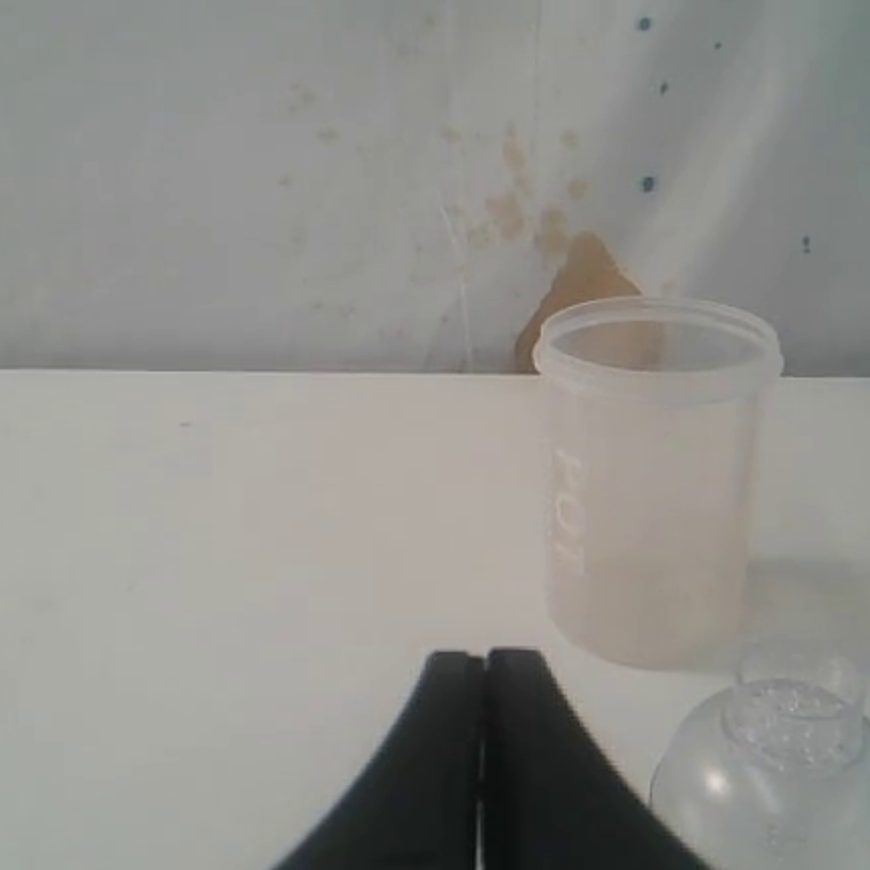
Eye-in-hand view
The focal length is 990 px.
<question>how wide the frosted unmarked cup near (657,382) is (millimeters)?</question>
<answer>81 mm</answer>
<question>Tell me the distance from the viewpoint to the frosted unmarked cup near (657,382). Measure in millimeters.</question>
<answer>352 mm</answer>
<question>Can u tell how long the frosted unmarked cup near (657,382) is
Measure in millimeters.</question>
<answer>154 mm</answer>
